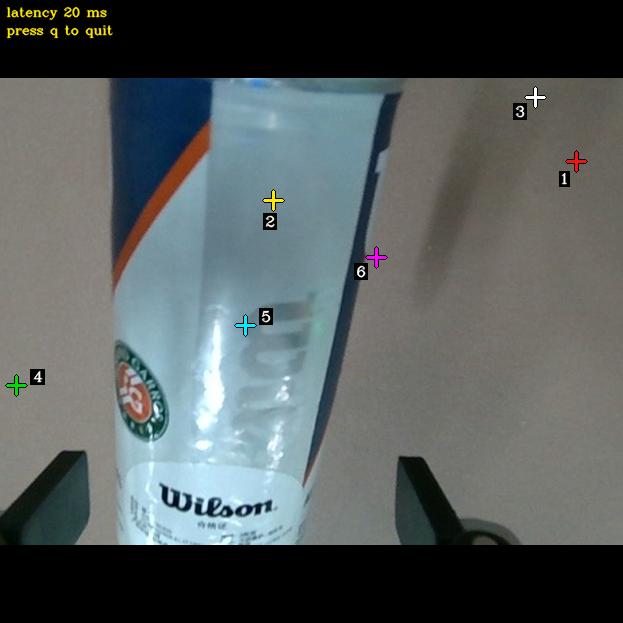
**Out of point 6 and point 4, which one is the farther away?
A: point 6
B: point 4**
B

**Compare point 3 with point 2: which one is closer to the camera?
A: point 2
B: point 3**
A

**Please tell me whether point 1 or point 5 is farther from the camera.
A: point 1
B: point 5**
A

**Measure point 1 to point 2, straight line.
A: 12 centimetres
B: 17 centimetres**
A

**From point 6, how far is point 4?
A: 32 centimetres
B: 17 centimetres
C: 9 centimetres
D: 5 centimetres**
B

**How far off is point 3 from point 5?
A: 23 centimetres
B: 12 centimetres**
B

